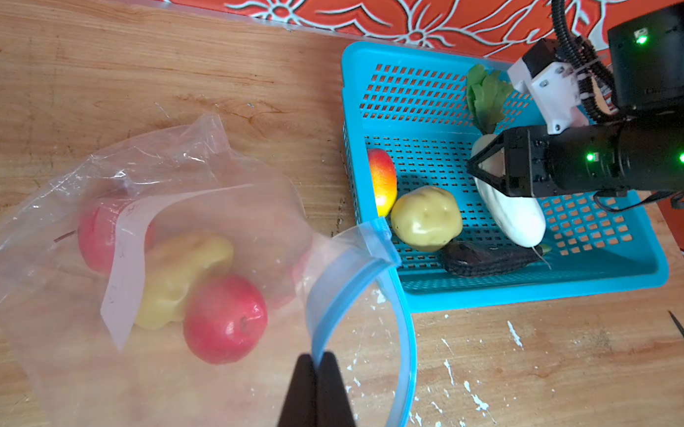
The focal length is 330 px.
**Question:** Compare the depth of the surface at <313, 3> and the surface at <5, 96>. Which is farther?
**Answer:** the surface at <313, 3>

**Question:** how far away is the surface at <351, 392> from the camera in this shot
Measure in m.
**Answer:** 0.340 m

**Question:** How long would a straight line from the surface at <307, 394> to the surface at <5, 96> be (m)?
**Answer:** 0.436 m

**Question:** Please report the distance between the lens and the surface at <498, 328>. Measure in m.
**Answer:** 0.426 m

**Question:** From the camera, how far is the surface at <333, 109> (m)?
**Answer:** 0.446 m

**Question:** How far off is the surface at <519, 135> from whoever took this picture (m)?
**Answer:** 0.341 m

**Question:** From where this photo was taken, how far away is the surface at <307, 394> (m)?
**Answer:** 0.080 m

**Question:** Kindly provide the distance between the surface at <498, 328> and the surface at <519, 135>. Measure in m.
**Answer:** 0.217 m

